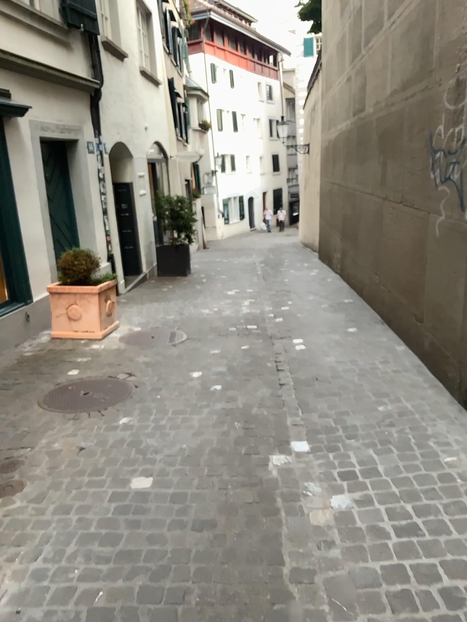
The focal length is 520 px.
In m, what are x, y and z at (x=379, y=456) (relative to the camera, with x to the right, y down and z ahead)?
(0.78, 0.80, 2.83)

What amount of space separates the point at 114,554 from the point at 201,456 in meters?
0.85

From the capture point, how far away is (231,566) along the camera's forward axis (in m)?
2.08

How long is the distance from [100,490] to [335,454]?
1268mm

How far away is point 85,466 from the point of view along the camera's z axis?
2.86 m

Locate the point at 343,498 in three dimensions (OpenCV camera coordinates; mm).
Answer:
(517, 901, 2492)

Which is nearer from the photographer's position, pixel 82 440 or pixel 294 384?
pixel 82 440

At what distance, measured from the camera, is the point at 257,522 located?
2342 millimetres

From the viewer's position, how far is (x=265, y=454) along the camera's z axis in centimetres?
294

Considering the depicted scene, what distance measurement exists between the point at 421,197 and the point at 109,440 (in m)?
3.00

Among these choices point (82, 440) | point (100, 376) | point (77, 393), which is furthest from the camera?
point (100, 376)

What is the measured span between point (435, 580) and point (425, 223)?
2.74m

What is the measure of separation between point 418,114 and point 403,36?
0.87 metres

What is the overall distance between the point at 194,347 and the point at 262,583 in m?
3.09

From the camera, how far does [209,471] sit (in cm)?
277

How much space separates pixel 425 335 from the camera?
156 inches

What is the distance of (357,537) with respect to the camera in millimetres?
2221

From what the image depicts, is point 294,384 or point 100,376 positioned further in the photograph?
point 100,376

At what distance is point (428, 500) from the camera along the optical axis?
7.95ft

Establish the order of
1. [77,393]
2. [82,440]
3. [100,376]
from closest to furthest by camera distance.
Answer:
[82,440] < [77,393] < [100,376]

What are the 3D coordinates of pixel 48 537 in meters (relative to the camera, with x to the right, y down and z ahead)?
(-0.81, 1.00, 2.29)

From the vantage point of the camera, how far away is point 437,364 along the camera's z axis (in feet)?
12.4
